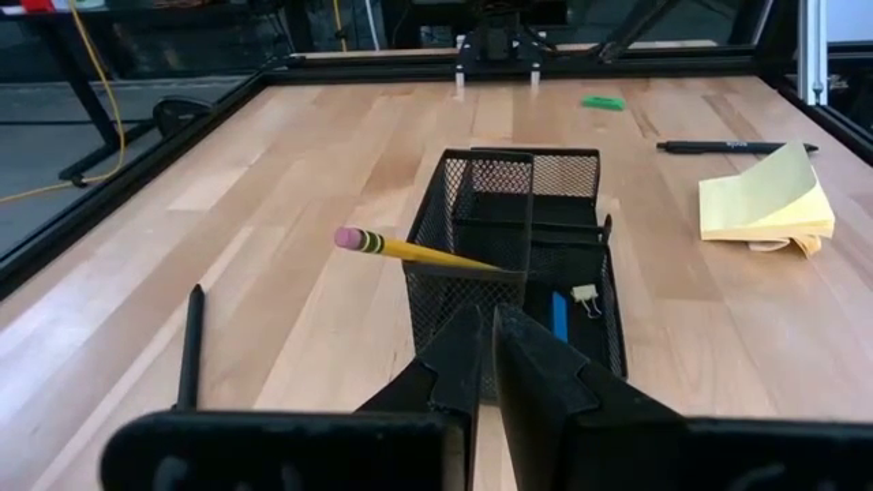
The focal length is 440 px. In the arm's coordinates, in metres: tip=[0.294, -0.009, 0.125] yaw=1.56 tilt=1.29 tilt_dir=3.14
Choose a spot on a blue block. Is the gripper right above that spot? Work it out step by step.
Blue block: at (558, 317)
Where the gripper would land: below the image
Offset right in the image ≈ 0.057 m
Offset up in the image ≈ 0.115 m
Image right, in the arm's axes = (cos(yaw), sin(yaw)) = (cos(1.56), sin(1.56)) = (0.011, 1.000)
Image up, in the arm's axes = (-sin(yaw), cos(yaw)) = (-1.000, 0.011)
Move = offset right * image right + offset up * image up = 0.057 * (0.011, 1.000) + 0.115 * (-1.000, 0.011) = (-0.114, 0.058) m
Goal = tip + move = (0.294, -0.009) + (-0.114, 0.058) = (0.180, 0.049) m
Length of the move = sqrt((-0.114)^2 + 0.058^2) = 0.128 m
Lined up (within 0.02 m)? 0.128 >= 0.02, so no
